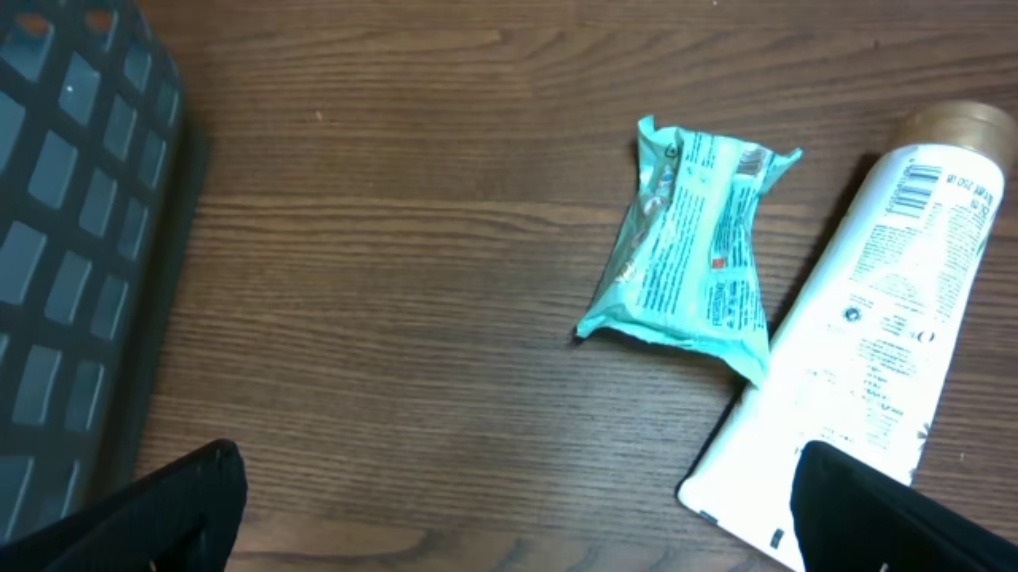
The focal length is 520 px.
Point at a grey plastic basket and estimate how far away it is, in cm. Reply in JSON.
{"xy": [89, 81], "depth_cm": 19.6}
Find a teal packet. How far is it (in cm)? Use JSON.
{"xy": [676, 299], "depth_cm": 21.8}
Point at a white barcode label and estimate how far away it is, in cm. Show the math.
Position in the image: (920, 177)
Endpoints: (903, 213), (926, 166)
Apparent size = √((926 − 903)² + (213 − 166)²) = 52 px
Real size ≈ 2.3 cm
Distance = focal length × real size ÷ apparent size = 520 × 2.3 ÷ 52 = 23.0 cm
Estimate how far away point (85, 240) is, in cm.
19.5
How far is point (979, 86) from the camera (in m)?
0.280
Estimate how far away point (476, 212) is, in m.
0.273
